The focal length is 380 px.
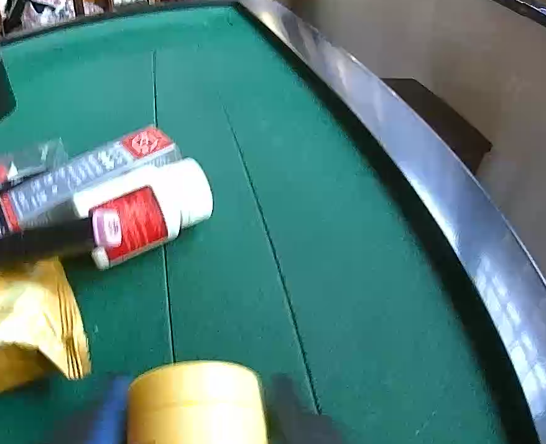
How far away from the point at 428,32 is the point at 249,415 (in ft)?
4.134

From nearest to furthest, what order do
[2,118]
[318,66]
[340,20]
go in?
[2,118]
[318,66]
[340,20]

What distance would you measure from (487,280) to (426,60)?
1.132 meters

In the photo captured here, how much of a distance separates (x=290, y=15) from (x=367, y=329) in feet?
1.576

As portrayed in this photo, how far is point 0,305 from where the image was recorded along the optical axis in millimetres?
114

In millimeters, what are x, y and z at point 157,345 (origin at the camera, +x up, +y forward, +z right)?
(-48, 139, -45)

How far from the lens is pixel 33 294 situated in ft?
0.404

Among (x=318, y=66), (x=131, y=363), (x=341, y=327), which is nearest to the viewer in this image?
(x=131, y=363)

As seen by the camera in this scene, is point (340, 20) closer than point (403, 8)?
No

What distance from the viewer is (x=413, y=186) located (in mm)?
214

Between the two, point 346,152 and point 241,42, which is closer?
point 346,152

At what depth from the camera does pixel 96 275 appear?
0.160 metres

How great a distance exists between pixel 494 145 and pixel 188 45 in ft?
2.837

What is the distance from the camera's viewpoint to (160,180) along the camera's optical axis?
15.9 cm

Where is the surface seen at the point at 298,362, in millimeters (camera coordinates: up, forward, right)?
(-53, 141, 11)

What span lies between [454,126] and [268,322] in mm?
971

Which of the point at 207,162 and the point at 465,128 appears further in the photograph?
the point at 465,128

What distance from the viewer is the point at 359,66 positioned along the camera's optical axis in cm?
35.9

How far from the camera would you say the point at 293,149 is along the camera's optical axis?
0.799 feet

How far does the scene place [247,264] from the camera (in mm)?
172

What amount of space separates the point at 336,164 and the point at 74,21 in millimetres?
498

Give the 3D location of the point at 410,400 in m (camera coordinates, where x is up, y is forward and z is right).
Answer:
(-0.066, 0.133, 0.057)

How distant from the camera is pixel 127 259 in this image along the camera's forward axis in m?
0.168
